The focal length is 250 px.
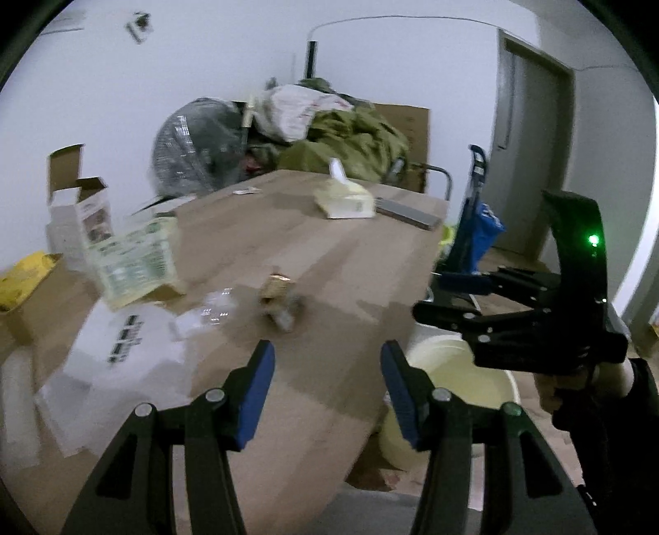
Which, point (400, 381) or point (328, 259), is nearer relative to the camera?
point (400, 381)

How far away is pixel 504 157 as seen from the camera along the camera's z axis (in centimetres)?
172.1

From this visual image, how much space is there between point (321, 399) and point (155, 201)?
2.936 feet

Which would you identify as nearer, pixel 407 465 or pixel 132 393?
pixel 132 393

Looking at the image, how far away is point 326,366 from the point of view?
0.694ft

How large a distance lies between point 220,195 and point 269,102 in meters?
0.560

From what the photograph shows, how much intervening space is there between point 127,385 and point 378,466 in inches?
20.14

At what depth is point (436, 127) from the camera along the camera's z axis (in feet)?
5.296

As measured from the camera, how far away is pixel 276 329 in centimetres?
24.4

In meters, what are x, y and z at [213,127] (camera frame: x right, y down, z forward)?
(-0.384, -0.532, 0.698)

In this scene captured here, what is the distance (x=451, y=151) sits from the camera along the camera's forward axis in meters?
1.687

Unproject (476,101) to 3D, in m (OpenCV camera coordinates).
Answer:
(1.232, -1.452, 1.376)

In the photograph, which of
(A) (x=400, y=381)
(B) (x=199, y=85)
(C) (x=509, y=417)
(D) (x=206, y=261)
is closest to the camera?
(C) (x=509, y=417)

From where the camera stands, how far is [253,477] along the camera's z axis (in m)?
0.125

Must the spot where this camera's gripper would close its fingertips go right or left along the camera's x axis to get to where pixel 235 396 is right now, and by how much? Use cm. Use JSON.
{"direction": "left", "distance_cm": 3.0}

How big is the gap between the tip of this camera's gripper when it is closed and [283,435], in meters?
0.086

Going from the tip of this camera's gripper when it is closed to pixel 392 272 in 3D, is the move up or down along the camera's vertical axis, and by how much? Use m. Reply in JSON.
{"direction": "up", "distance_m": 0.046}

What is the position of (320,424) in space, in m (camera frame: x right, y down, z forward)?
(-0.003, 0.107, 0.166)

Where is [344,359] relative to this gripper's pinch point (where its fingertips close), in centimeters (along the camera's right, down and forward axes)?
(1.8, 3.6, 8.9)

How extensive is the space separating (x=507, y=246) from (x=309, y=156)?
2468 mm

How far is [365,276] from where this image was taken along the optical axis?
0.329m

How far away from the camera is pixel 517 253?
2.206 m

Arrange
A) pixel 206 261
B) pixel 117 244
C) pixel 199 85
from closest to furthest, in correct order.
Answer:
pixel 117 244
pixel 206 261
pixel 199 85

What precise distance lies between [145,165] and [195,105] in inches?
10.76

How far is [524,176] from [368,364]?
2.687m

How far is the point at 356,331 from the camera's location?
24.8 centimetres

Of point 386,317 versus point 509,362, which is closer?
point 509,362
